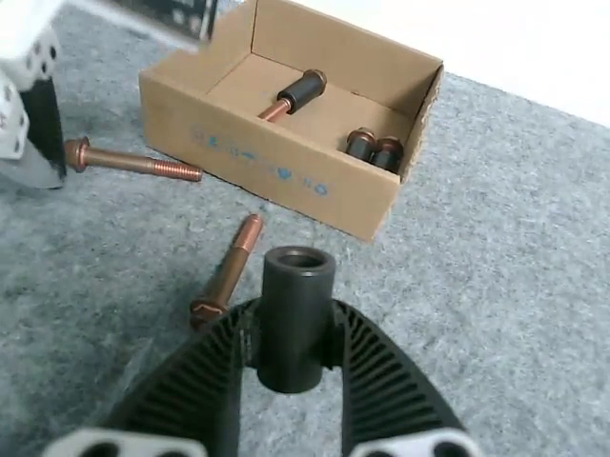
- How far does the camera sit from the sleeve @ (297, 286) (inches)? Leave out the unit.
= 4.4
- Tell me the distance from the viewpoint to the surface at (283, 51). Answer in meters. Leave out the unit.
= 0.349
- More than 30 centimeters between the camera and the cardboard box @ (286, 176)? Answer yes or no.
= No.
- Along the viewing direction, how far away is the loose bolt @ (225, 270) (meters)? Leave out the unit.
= 0.212
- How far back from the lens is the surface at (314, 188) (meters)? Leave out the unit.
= 0.239
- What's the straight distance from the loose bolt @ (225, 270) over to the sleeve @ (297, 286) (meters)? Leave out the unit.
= 0.108
